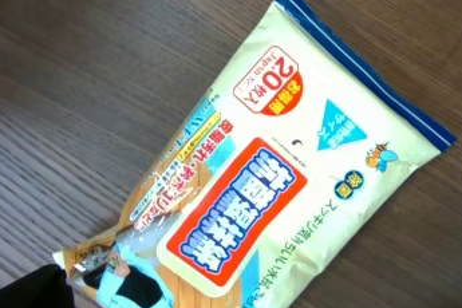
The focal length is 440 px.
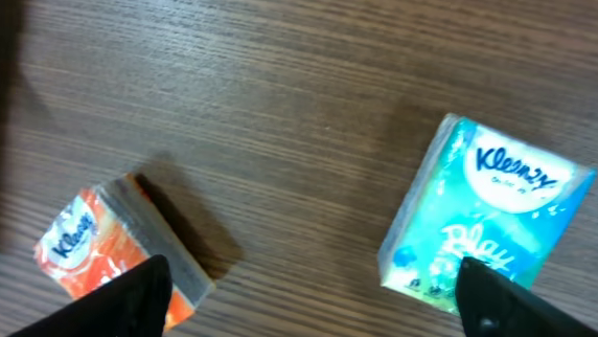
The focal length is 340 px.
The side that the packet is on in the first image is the right.
